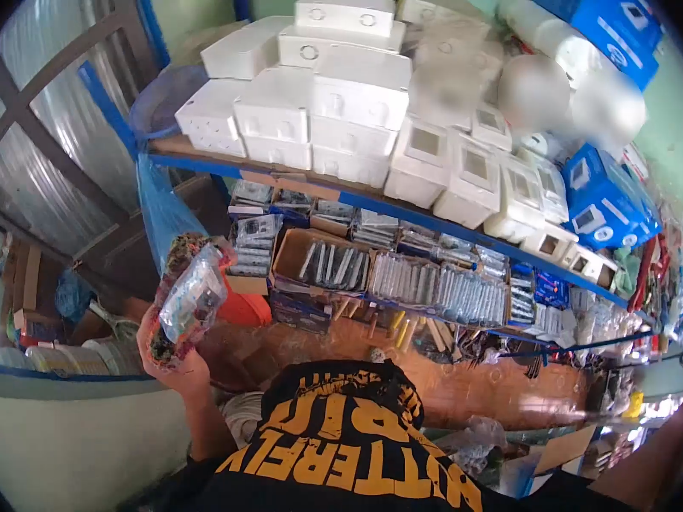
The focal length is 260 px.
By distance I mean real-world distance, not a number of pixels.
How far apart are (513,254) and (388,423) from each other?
31.7 centimetres

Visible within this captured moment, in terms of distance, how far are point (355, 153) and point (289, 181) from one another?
0.097m

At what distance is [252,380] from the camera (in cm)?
128.0

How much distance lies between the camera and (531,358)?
1.239 m

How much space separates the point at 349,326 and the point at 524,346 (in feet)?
3.622

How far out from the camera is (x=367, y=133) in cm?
26.7

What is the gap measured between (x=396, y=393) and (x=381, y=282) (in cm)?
37.7

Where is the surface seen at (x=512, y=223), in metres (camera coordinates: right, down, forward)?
(0.231, -0.044, 0.298)

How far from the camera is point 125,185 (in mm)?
814

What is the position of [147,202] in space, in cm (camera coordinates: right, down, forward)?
(-39.3, -11.1, 42.3)

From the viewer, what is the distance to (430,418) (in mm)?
1323

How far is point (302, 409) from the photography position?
34.8 cm

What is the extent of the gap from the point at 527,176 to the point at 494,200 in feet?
0.362

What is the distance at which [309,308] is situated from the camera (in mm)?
1211

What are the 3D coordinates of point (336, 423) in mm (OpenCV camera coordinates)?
(-6, 230, 308)

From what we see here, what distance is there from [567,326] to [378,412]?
3.145 feet

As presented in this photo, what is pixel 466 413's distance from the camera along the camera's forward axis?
4.321 feet

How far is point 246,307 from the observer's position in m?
1.116
